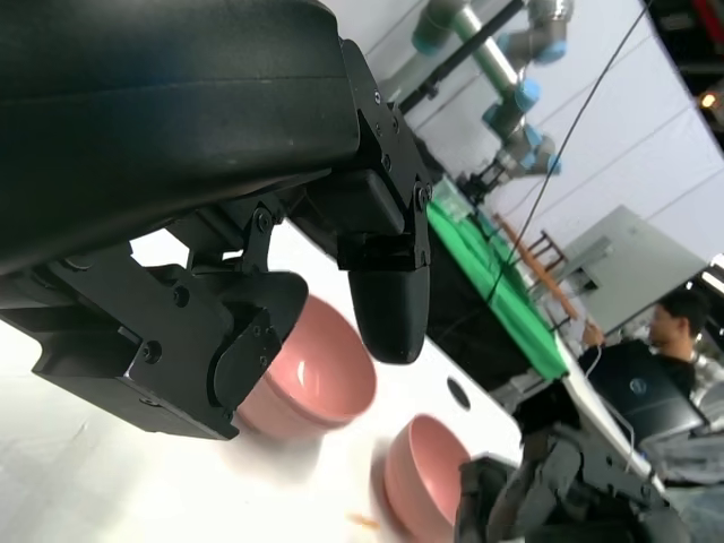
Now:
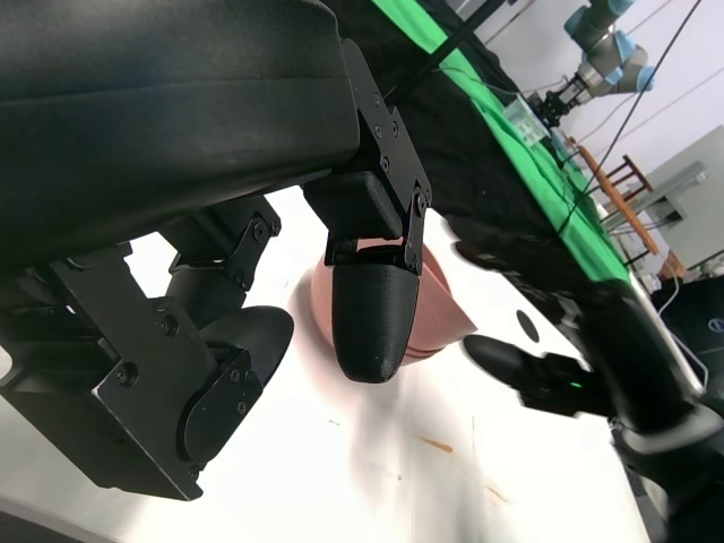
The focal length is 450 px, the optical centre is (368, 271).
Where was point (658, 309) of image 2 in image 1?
[585, 372]
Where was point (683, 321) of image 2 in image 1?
[608, 383]
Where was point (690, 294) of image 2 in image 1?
[611, 357]
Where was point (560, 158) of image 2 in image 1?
[486, 233]
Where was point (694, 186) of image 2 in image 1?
[604, 258]
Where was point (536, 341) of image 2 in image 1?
[467, 408]
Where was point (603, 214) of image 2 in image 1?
[529, 284]
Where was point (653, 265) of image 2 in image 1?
[575, 330]
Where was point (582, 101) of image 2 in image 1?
[502, 181]
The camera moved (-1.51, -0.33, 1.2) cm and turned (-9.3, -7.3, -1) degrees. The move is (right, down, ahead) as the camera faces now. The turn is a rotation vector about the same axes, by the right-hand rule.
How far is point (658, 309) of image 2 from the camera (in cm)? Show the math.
Match in image 1: (585, 372)
Lens distortion: small
With the camera's turn undone = (585, 372) rotated by (9.3, 7.3, 1) degrees = (653, 306)
Disparity in x = 653 - 658 = -5 px, too small to triangulate
Estimated depth ≈ 151.0 cm
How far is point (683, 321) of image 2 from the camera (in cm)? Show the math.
Match in image 1: (608, 383)
Lens distortion: small
With the camera's turn undone = (608, 383) rotated by (9.3, 7.3, 1) degrees = (678, 318)
Disparity in x = 678 - 683 = -5 px, too small to triangulate
Estimated depth ≈ 145.5 cm
